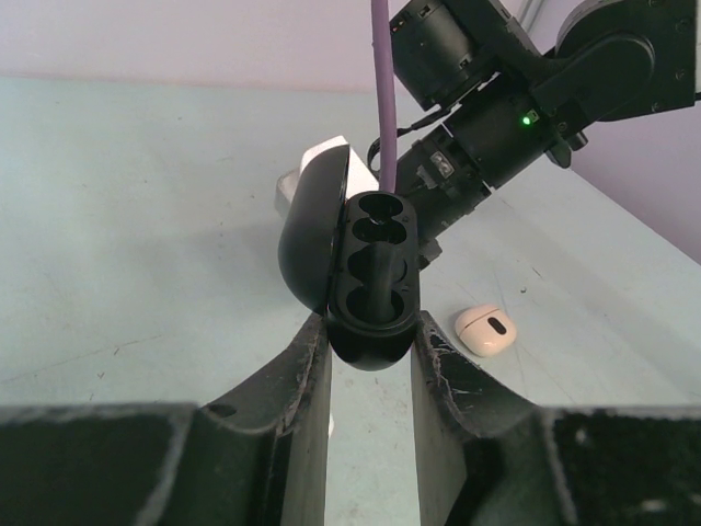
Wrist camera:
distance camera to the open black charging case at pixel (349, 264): 12.9 cm.
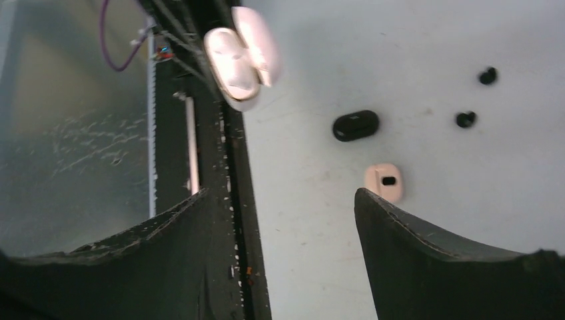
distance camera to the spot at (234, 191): 42.3 cm.
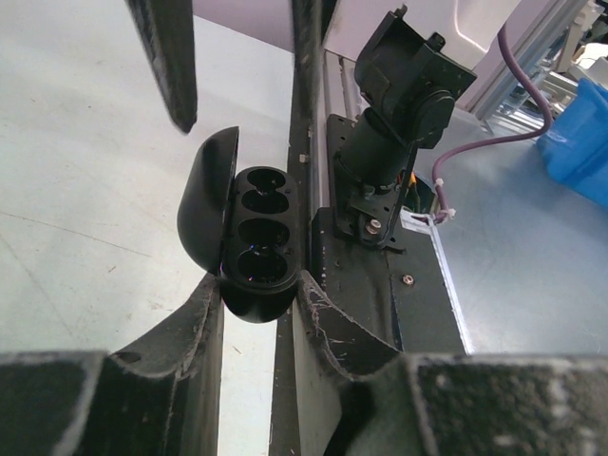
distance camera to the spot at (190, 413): 6.5 cm.
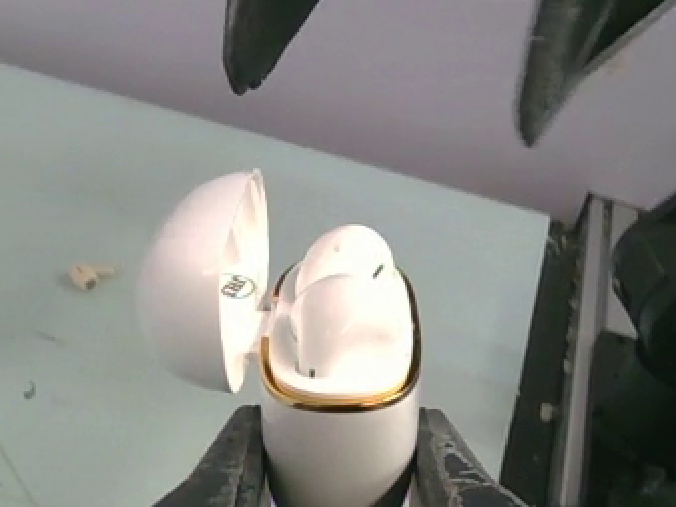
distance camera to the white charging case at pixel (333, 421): 11.0 cm.
